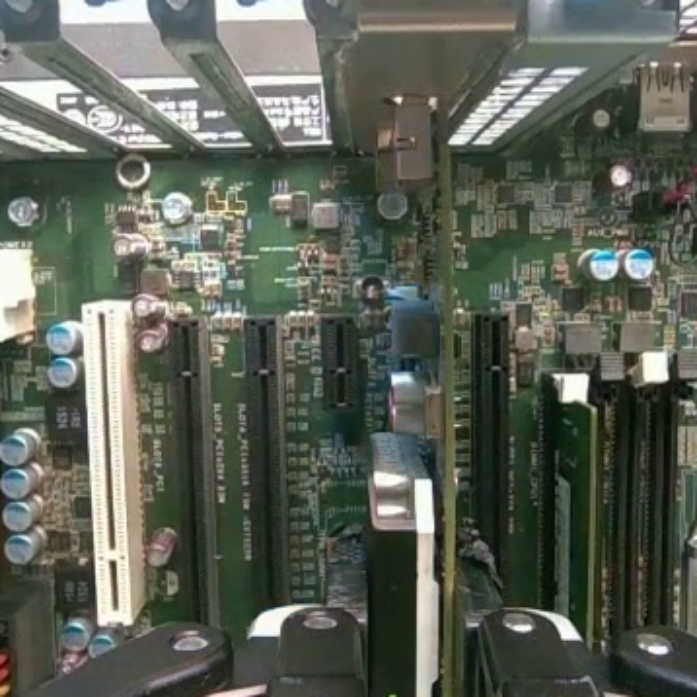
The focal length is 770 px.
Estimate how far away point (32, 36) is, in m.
0.100
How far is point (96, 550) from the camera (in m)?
0.203
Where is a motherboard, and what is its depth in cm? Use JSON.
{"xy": [328, 337], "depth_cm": 20.8}
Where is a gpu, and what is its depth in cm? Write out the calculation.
Pixel: (403, 551)
Endpoints: (369, 603), (439, 602)
Size in pixels = √((439 − 369)² + (603 − 602)²) = 70 px
Actual size ≈ 1.2 cm
Distance = focal length × actual size ÷ size in pixels = 770 × 1.2 ÷ 70 = 13.2 cm
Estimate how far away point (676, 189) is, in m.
0.193
